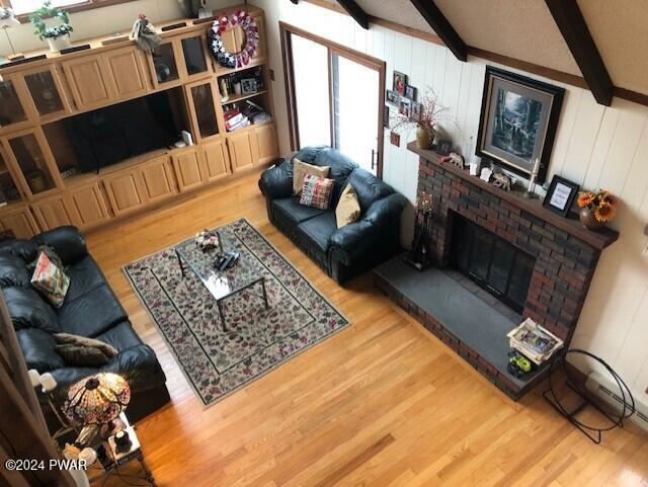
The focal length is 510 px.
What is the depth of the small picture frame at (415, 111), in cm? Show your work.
Edge pixels: (416, 101), (415, 121)
True size: about 18.0 cm
Apparent size = sqrt((416 - 415)^2 + (121 - 101)^2) = 20 px
Distance from the camera = focal length * true size / apparent size = 510 * 18.0 / 20 = 459.0 cm
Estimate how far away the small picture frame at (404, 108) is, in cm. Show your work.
Edge pixels: (404, 97), (404, 116)
True size: about 17.3 cm
Apparent size = 116 - 97 = 19 px
Distance from the camera = focal length * true size / apparent size = 510 * 17.3 / 19 = 464.4 cm
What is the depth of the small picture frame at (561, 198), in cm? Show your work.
Edge pixels: (568, 179), (554, 211)
True size: about 24.4 cm
Apparent size = sqrt((568 - 554)^2 + (211 - 179)^2) = 35 px
Distance from the camera = focal length * true size / apparent size = 510 * 24.4 / 35 = 355.5 cm
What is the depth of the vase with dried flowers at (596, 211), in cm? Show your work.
Edge pixels: (599, 189), (599, 228)
True size: about 25.3 cm
Apparent size = 228 - 189 = 39 px
Distance from the camera = focal length * true size / apparent size = 510 * 25.3 / 39 = 330.8 cm
